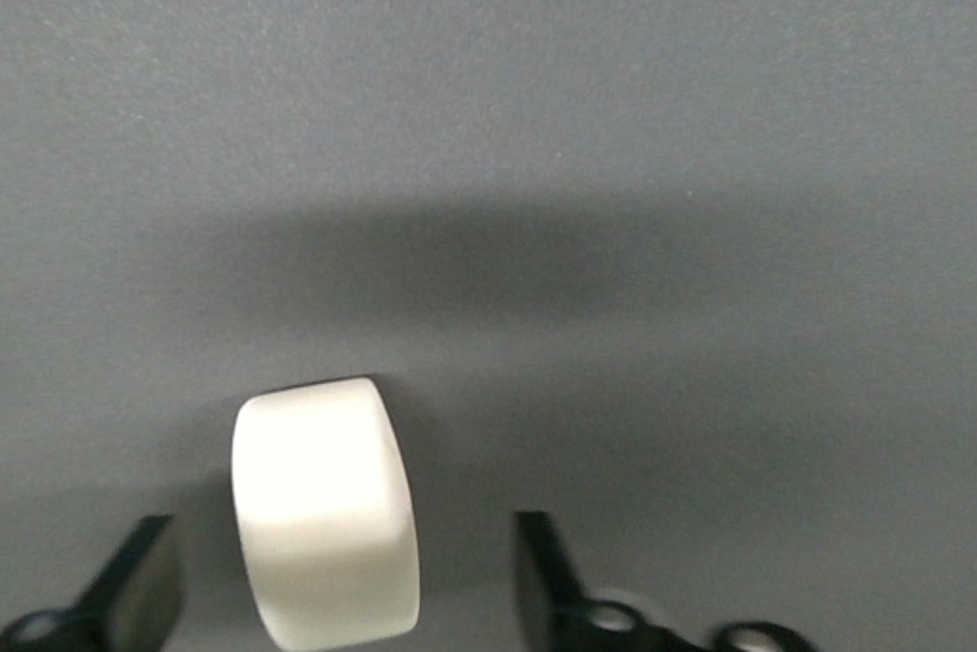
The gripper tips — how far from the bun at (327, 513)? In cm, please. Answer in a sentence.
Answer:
The separation between the fingertips and the bun at (327, 513) measures 2.7cm.
